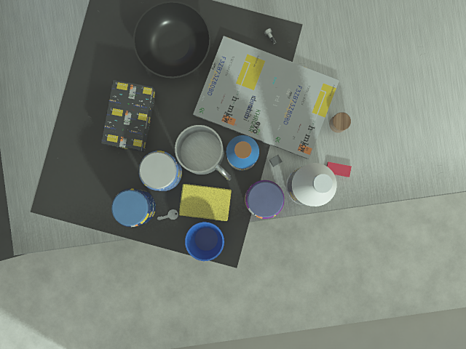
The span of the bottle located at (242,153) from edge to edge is 0.06 meters.
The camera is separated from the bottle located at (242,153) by 1.27 meters.
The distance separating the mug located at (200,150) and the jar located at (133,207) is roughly 0.20 meters.
